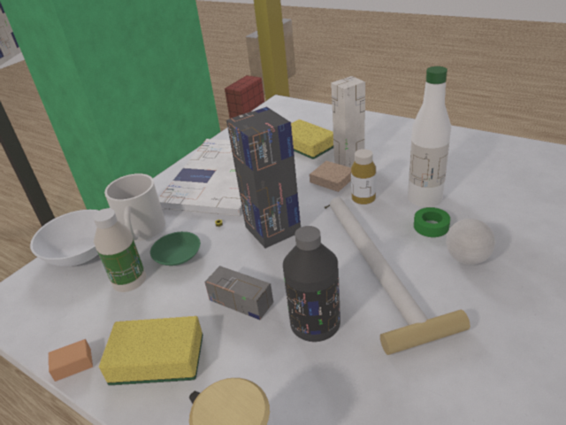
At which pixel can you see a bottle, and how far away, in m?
[312,287], 0.568 m

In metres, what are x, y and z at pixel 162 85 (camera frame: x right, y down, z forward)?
(-0.461, -0.484, 1.849)

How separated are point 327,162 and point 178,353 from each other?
19.61 inches

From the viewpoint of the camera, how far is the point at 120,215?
2.640ft

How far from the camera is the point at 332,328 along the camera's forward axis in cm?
62.4

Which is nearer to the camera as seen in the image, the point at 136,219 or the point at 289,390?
the point at 289,390

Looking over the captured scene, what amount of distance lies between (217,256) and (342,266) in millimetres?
201

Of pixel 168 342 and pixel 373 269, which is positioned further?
pixel 373 269

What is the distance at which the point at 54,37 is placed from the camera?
1511 millimetres

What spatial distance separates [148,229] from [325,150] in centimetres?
40.3

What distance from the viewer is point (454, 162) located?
3.083ft

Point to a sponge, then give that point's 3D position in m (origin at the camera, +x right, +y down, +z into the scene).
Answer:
[152, 351], at (-0.159, 0.169, 0.592)

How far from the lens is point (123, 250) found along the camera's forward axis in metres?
0.696

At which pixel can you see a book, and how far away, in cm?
[206,182], 93.6 cm

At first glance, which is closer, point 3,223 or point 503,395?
point 503,395

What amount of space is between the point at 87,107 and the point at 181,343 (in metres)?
1.261

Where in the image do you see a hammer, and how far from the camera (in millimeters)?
(398,294), 647 millimeters

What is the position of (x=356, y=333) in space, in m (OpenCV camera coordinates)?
(0.096, 0.157, 0.631)

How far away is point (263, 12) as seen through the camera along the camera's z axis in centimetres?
276.6

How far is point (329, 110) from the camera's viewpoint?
1.184m

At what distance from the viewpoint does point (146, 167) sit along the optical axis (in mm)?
1891
